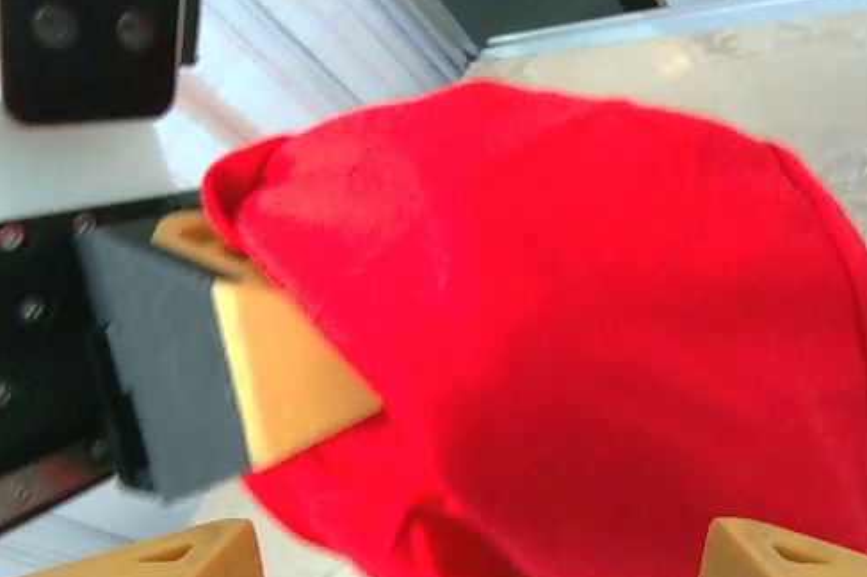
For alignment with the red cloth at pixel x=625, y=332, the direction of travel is right.
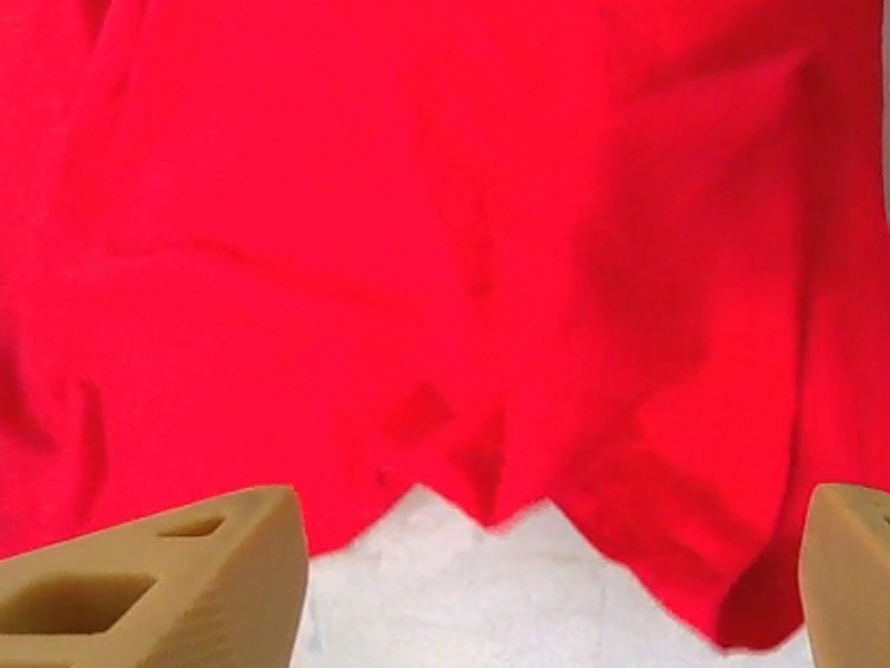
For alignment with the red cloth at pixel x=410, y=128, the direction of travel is left.
